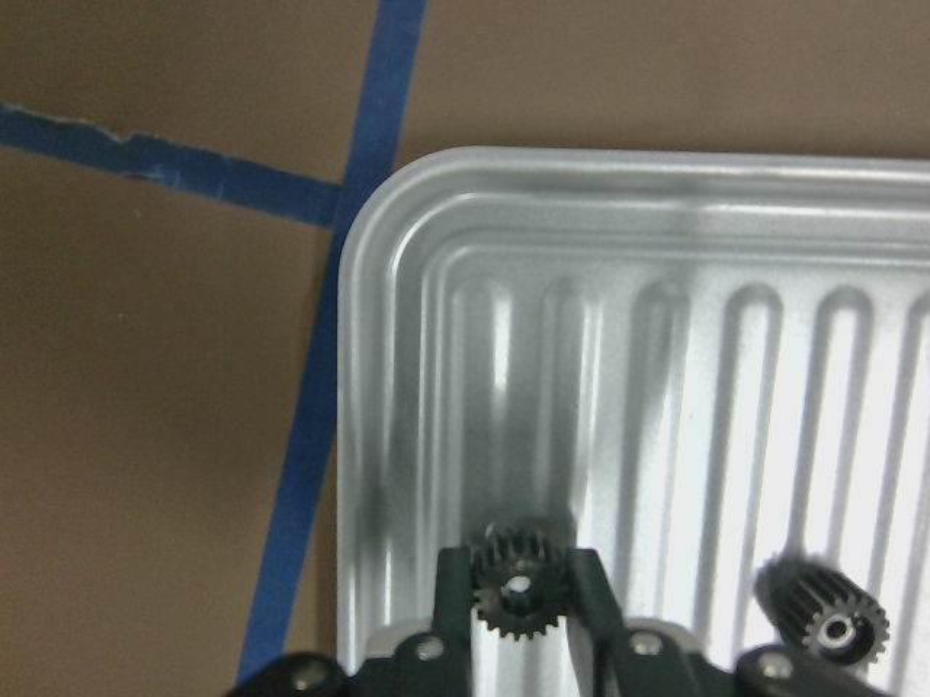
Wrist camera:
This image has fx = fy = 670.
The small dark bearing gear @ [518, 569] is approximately 2 centimetres in width.
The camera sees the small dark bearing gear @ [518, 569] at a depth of 15 centimetres.
